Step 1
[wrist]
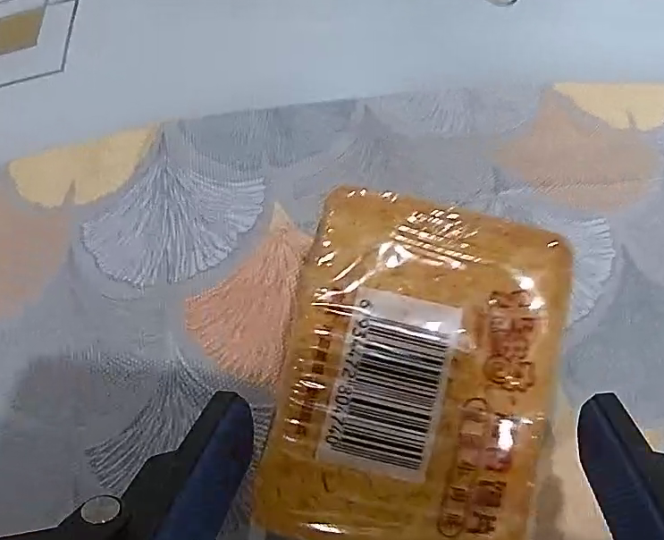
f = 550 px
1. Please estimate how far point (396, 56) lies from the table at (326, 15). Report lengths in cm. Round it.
Approximately 3 centimeters.
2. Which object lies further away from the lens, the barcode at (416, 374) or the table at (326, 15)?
The table.
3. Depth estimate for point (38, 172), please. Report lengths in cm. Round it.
Approximately 16 centimeters.
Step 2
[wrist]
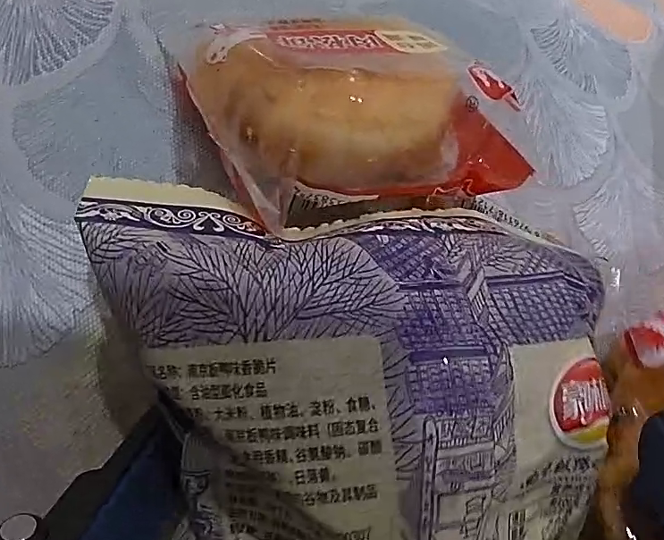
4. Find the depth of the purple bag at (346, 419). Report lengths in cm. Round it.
Approximately 8 centimeters.
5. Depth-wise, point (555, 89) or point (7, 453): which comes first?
Point (7, 453).
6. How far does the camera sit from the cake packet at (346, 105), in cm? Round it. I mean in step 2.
Approximately 10 centimeters.
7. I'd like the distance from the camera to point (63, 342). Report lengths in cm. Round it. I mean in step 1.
Approximately 14 centimeters.
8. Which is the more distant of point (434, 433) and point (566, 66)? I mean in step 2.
Point (566, 66).
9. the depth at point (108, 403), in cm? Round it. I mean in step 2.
Approximately 11 centimeters.
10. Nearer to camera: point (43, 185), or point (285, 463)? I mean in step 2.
Point (285, 463).
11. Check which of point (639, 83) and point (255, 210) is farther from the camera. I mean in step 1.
Point (639, 83).
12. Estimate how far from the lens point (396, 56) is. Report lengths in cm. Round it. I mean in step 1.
Approximately 18 centimeters.
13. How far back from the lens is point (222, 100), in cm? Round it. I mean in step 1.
Approximately 18 centimeters.
